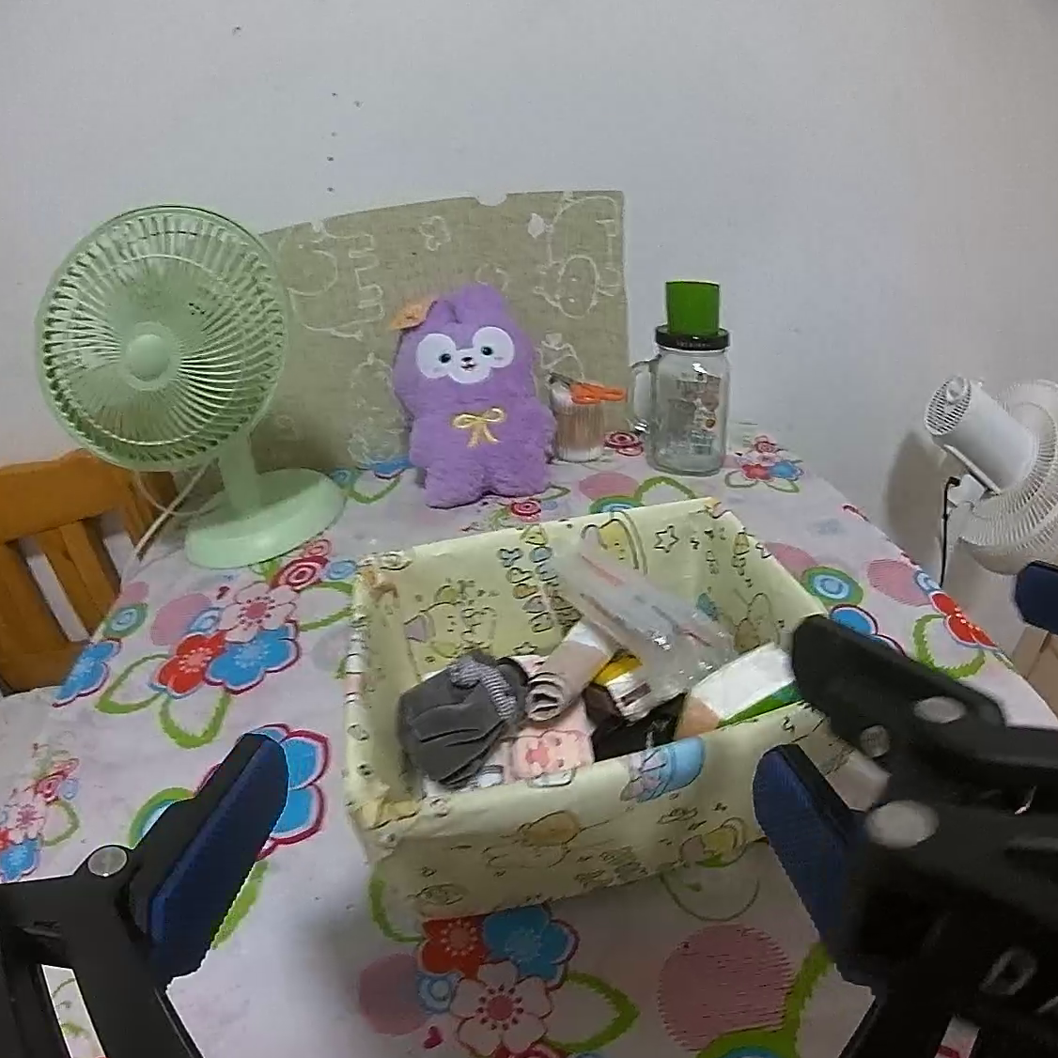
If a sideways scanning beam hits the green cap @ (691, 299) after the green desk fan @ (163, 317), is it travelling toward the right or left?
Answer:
Right
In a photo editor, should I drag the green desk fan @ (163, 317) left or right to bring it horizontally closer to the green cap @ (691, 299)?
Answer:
Right
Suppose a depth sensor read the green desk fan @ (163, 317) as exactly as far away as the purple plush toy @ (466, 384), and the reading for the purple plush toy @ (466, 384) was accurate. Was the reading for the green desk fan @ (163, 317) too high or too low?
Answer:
Too high
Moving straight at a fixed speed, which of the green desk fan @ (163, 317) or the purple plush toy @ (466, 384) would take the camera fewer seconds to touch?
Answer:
The green desk fan
